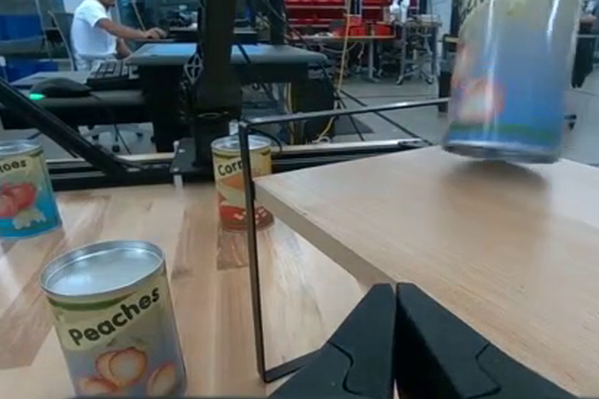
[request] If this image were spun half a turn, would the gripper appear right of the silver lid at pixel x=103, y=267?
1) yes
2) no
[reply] 2
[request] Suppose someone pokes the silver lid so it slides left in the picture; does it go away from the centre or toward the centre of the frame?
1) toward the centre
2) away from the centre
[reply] 2
